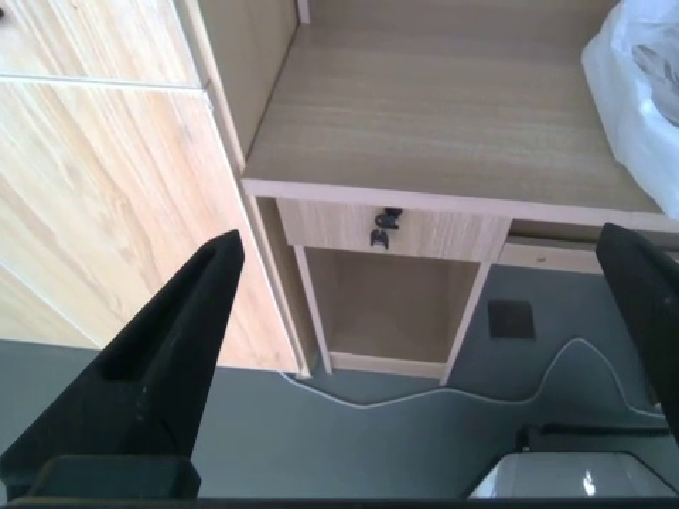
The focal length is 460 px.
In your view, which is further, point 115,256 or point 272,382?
point 272,382

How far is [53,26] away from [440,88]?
42.5 cm

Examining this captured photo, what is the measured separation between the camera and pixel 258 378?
45.09 inches

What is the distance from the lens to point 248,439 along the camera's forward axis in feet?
3.496

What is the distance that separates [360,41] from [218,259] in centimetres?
65.3

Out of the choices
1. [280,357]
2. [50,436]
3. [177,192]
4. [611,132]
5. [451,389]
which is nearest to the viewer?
[50,436]

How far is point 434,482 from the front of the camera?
0.993m

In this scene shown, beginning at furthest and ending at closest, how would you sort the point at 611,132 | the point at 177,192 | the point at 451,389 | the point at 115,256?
the point at 451,389, the point at 115,256, the point at 177,192, the point at 611,132

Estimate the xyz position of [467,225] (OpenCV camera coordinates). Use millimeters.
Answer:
(154, -34, 569)

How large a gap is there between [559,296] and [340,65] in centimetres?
88.2

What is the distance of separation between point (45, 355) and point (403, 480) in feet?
3.031

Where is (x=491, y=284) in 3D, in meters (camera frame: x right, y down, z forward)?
(0.403, 0.083, 1.247)

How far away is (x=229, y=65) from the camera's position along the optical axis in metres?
0.490

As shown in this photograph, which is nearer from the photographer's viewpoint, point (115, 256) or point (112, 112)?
point (112, 112)

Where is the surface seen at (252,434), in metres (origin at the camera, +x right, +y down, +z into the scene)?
(-0.193, 0.403, 1.069)

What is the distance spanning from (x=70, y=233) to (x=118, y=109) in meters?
0.288

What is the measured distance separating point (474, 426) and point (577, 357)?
1.040 ft

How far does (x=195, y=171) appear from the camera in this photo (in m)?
0.553

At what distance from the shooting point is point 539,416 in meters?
1.052

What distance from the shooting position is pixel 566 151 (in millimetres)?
547

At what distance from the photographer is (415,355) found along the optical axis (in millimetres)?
1021

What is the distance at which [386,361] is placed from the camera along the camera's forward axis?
40.85 inches
